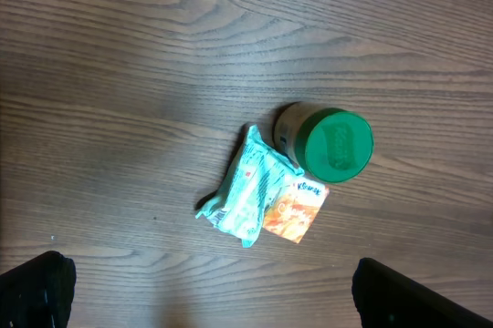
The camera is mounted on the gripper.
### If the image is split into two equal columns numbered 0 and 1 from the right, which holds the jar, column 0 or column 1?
column 0

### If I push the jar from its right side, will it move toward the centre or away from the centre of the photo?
toward the centre

